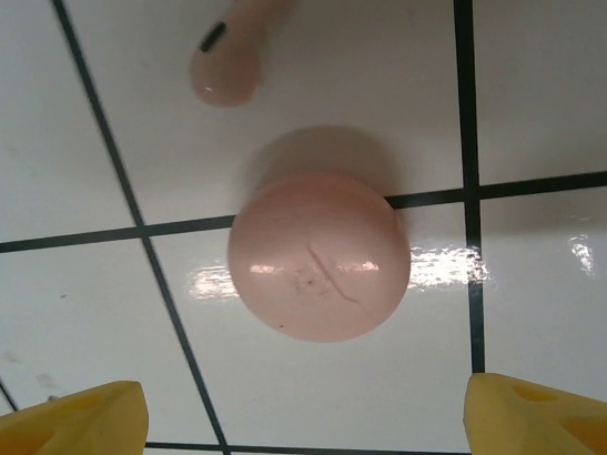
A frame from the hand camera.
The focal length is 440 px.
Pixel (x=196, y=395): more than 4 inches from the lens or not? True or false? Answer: true
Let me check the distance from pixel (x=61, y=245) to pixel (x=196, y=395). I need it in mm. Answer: 75 millimeters
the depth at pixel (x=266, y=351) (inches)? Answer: 6.0 inches
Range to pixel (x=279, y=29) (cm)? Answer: 10.8 centimeters
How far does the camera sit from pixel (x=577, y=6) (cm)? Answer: 9.5 centimeters
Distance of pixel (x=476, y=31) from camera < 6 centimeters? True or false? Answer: false
